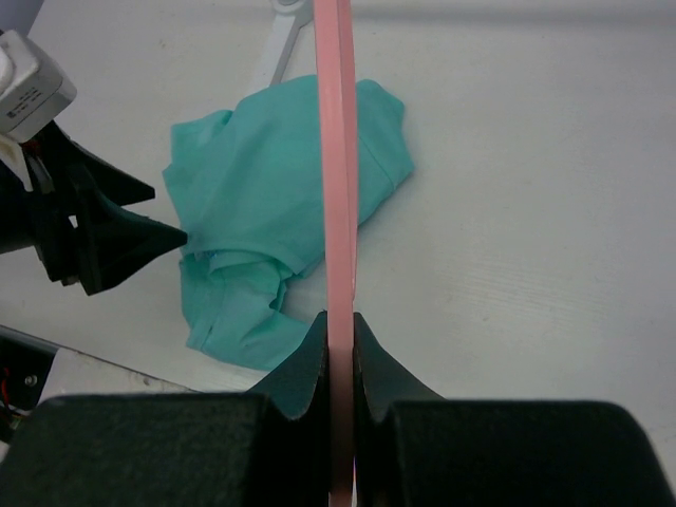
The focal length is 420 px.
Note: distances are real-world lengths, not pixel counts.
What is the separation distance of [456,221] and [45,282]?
1.803ft

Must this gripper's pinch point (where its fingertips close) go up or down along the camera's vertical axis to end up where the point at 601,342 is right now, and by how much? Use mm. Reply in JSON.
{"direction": "down", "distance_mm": 58}

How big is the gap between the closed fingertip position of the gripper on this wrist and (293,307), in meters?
0.320

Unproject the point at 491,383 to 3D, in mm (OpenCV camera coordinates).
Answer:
(138, 117, 392)

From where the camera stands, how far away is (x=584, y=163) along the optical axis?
1.392ft

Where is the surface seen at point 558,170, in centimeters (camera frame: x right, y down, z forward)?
(22.0, -9.3, 42.9)

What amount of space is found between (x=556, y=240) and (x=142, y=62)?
636 mm

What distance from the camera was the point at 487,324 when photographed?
407mm

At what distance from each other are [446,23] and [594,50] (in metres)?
0.172

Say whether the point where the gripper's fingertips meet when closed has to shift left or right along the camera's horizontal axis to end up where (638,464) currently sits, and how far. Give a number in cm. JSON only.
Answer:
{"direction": "right", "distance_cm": 2.3}

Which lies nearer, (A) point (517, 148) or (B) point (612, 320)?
(B) point (612, 320)

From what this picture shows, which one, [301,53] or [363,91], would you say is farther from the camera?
[301,53]

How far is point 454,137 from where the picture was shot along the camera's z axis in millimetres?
468

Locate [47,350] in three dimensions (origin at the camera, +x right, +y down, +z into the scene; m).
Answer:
(-0.383, 0.115, 0.525)

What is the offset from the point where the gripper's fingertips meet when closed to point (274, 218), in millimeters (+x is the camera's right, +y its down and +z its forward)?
(-70, -59, 261)

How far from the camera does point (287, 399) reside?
0.075 meters

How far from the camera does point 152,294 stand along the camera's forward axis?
51.5cm

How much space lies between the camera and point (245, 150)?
16.66 inches

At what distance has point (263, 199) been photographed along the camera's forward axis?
1.364 feet

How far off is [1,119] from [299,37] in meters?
0.441

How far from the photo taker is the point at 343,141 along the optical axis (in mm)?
109

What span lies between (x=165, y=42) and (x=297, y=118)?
351 millimetres

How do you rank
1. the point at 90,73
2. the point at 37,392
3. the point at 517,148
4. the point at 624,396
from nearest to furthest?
the point at 624,396
the point at 517,148
the point at 37,392
the point at 90,73

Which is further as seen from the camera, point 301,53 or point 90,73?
point 90,73

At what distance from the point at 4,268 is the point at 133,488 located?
736mm

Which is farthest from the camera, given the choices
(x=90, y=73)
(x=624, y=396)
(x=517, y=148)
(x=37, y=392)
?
(x=90, y=73)

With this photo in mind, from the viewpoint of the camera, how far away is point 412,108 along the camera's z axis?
49.2 cm
